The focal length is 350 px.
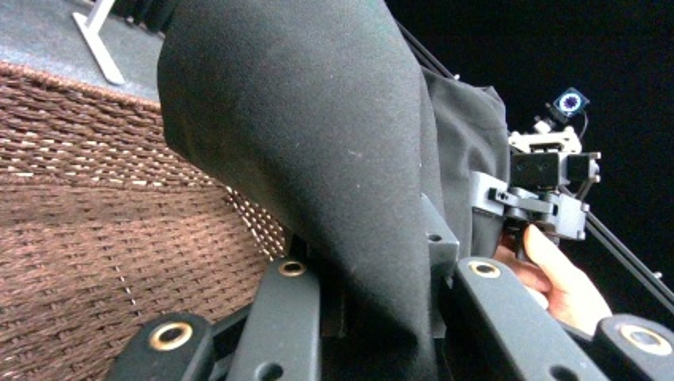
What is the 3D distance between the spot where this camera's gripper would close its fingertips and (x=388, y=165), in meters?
0.046

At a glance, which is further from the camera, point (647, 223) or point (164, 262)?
point (647, 223)

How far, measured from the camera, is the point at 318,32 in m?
0.069

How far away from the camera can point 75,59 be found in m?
1.516

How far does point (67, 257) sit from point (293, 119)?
12.61 inches

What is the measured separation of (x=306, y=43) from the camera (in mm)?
68

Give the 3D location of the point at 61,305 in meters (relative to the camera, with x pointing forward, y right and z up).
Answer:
(0.263, -0.212, -0.088)

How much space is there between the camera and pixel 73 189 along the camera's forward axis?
13.24 inches

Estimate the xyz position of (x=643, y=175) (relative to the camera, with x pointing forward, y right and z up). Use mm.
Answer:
(1002, 895, 45)

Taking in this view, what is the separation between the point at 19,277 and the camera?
0.844ft

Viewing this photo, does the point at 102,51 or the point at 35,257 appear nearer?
the point at 35,257

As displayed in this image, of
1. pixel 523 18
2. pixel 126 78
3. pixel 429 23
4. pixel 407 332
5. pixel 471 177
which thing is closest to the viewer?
pixel 407 332

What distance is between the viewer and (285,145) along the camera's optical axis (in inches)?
2.72

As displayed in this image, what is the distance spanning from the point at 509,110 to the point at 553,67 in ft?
0.582

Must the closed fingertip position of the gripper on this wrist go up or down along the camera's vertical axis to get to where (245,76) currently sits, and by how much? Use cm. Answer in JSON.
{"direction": "up", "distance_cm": 3.1}

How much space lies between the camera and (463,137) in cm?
22.2

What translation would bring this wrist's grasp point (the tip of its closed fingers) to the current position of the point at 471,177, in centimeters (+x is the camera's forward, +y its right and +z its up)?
(11.2, 7.8, 1.6)

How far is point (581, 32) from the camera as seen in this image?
41.19 inches

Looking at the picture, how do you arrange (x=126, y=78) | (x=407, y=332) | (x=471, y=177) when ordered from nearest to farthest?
1. (x=407, y=332)
2. (x=471, y=177)
3. (x=126, y=78)

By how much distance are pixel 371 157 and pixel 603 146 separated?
1.274m

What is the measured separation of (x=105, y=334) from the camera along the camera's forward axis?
27.1cm

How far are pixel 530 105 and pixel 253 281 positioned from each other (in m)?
1.104

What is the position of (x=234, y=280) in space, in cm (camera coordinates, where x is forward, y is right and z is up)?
(39.9, -11.9, -10.4)

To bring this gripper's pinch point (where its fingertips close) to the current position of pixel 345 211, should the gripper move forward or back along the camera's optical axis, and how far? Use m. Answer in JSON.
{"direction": "back", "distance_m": 0.045}

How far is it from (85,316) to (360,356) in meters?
0.288

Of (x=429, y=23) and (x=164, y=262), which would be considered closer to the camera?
(x=164, y=262)
